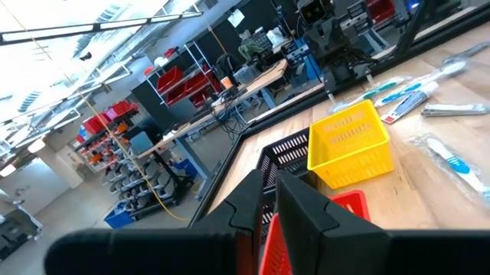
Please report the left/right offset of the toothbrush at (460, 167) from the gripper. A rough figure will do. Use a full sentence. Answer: To line the gripper up with the toothbrush at (460, 167), it needs to move 0.23 m to the right.
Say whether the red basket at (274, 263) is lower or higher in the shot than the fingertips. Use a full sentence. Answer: The red basket at (274, 263) is lower in the shot.
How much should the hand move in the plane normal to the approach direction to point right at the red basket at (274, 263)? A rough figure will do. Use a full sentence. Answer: Aligning the claw with the red basket at (274, 263) in the tool frame takes 0.02 m to the right and 0.16 m down.
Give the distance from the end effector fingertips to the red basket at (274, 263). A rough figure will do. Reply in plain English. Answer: Straight-line range from the fingertips to the red basket at (274, 263): 0.20 m.
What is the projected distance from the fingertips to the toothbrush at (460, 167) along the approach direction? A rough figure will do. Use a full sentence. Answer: For the fingertips to be even with the toothbrush at (460, 167), the arm must advance 0.15 m.
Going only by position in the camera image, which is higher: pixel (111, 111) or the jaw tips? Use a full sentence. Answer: Pixel (111, 111) is higher in the camera image.
